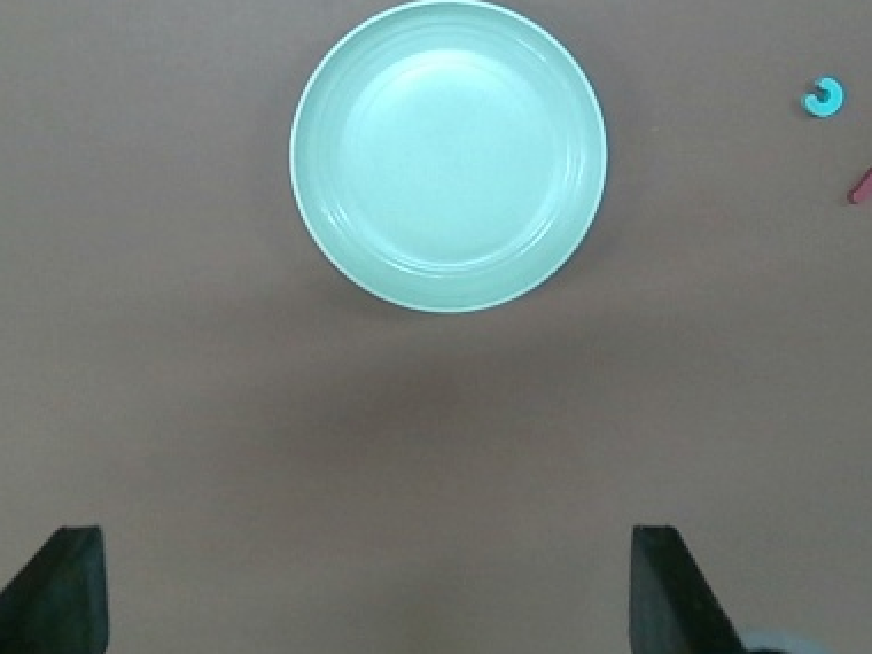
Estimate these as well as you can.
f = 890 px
| the green plate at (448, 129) forward offset from fingertips along the tool axis | 0.417 m |
| the green plate L/R of the jaws | Right |
